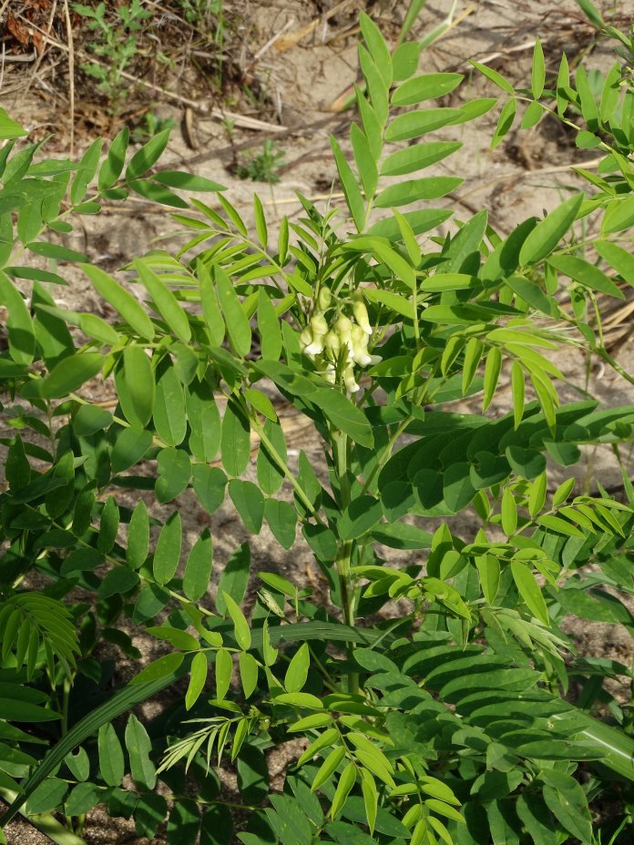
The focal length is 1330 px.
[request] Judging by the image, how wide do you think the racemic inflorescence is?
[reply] 3.9 cm
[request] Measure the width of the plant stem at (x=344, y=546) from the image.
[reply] 0.8 cm
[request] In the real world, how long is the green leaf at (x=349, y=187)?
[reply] 5.6 cm
